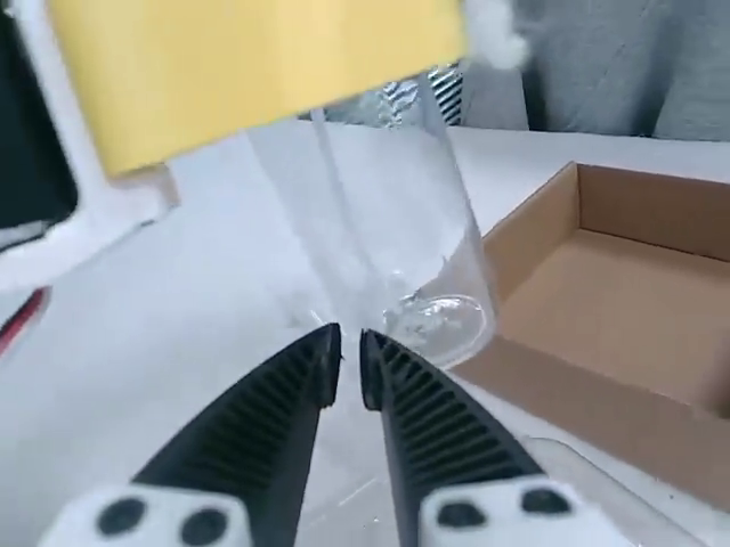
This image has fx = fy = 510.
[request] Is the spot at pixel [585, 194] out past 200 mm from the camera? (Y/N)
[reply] Y
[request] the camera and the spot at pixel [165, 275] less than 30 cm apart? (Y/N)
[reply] N
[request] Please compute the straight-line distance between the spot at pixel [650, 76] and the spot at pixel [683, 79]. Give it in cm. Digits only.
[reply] 2.4
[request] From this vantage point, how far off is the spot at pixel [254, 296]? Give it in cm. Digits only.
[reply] 40.3
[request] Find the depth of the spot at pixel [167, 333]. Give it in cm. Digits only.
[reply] 38.8
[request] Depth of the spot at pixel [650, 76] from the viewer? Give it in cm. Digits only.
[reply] 41.0
